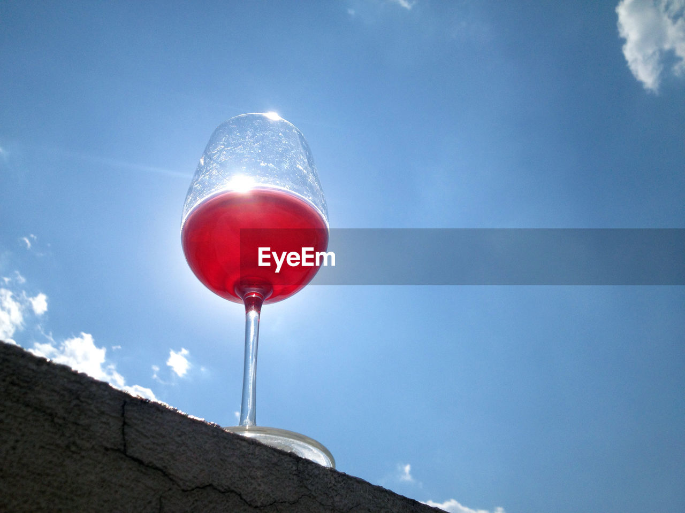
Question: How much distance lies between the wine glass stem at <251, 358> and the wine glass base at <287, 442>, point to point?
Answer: 6.3 cm

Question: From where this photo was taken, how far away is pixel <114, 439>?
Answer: 22.8 cm

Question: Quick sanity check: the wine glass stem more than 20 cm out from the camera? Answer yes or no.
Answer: yes

